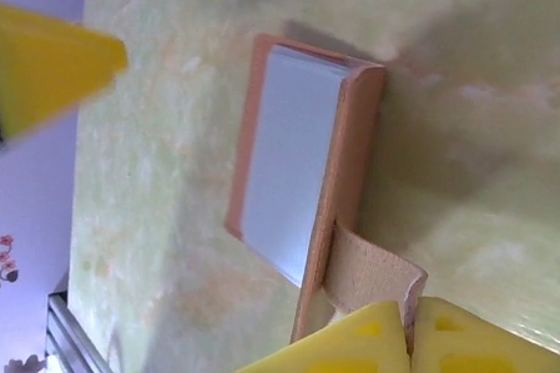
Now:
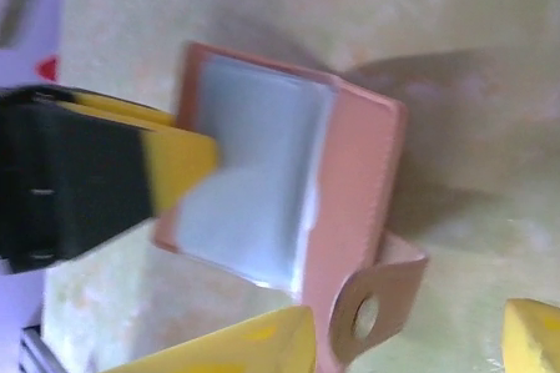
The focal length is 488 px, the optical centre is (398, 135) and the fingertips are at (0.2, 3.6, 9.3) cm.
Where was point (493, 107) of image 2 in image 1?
out of view
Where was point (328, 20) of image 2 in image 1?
[371, 7]
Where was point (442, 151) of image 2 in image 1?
[499, 165]
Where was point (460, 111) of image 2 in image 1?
[523, 122]
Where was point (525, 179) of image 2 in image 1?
out of view
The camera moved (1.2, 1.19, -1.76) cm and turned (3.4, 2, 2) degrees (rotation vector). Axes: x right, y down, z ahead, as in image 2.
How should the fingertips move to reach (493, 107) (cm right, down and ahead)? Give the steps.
Match in image 1: out of view, so can't triangulate
Depth by eye ≈ 16.2 cm
Right of the camera = (x - centre x) · depth / focal length = (493 - 398) · 16.2 / 488 = 3.2 cm
Down from the camera = (y - centre y) · depth / focal length = (107 - 135) · 16.2 / 488 = -0.9 cm
From the fingertips = (right, down, depth) - fingertips = (3.2, -0.9, 16.2) - (0.2, 3.6, 9.3) = (3.0, -4.5, 6.9) cm
Between the fingers? no
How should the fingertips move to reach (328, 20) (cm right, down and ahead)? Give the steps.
Match in image 1: (371, 7)
Lens distortion: small
Without the rotation = (371, 7) rotated by (-3.4, -2, -2) degrees = (350, 39)
Shift in x = 350 - 328 = 22 px
Pixels from centre = 350 - 398 = -48 px
Depth = (focal length · move right - pixels from centre · move ahead) / shift = (488 · 1.2 - (-48) · (-1.76)) / 22 = (585.6 - 84.48) / 22 = 501.12 / 22 = 22.8 cm
Right of the camera = (x - centre x) · depth / focal length = (328 - 398) · 22.8 / 488 = -3.3 cm
Down from the camera = (y - centre y) · depth / focal length = (20 - 135) · 22.8 / 488 = -5.4 cm
From the fingertips = (right, down, depth) - fingertips = (-3.3, -5.4, 22.8) - (0.2, 3.6, 9.3) = (-3.5, -9.0, 13.5) cm
Between the fingers? no
